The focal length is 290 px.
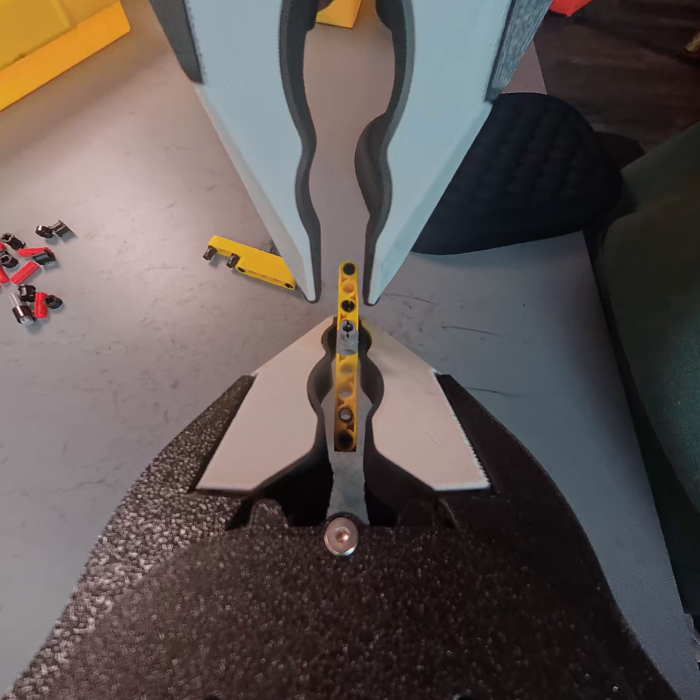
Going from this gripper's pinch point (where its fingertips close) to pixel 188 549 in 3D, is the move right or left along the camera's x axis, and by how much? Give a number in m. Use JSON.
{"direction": "left", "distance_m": 0.029}

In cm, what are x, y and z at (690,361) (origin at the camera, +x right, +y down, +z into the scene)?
(14.6, 0.5, 12.6)

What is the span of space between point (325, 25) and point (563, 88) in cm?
177.5

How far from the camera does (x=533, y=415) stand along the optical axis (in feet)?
0.544

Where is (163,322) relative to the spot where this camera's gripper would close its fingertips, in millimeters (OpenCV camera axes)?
(-111, -2, 22)

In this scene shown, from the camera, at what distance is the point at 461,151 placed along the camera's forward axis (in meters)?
0.077

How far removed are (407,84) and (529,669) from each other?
4.23 inches

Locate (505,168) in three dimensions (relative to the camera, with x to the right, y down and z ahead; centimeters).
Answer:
(10.6, -12.4, 20.0)

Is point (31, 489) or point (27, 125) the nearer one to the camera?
point (31, 489)

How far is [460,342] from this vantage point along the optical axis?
17.9 centimetres

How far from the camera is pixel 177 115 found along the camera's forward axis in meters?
0.232

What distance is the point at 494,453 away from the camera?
0.072 m

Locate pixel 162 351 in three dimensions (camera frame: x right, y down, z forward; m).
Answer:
(-0.108, 0.001, 0.169)

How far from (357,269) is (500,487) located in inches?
3.40

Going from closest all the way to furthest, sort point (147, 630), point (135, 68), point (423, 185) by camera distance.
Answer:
point (147, 630)
point (423, 185)
point (135, 68)

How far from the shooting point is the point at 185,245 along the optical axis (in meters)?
0.193

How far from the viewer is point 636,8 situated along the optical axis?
5.418 ft

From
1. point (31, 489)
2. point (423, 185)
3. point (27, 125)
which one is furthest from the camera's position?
point (27, 125)

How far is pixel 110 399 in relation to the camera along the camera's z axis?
15.9 cm

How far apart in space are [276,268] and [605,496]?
0.221 meters

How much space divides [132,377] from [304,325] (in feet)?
0.325

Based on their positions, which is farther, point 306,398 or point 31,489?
point 31,489

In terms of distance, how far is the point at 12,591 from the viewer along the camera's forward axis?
0.129 metres

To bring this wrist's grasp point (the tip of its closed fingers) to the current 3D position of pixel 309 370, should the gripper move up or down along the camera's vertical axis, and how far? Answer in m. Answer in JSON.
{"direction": "down", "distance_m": 0.021}

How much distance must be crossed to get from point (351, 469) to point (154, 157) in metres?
0.259

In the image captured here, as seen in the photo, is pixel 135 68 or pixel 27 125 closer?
pixel 27 125

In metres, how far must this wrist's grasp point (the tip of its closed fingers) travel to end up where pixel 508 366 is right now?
0.100
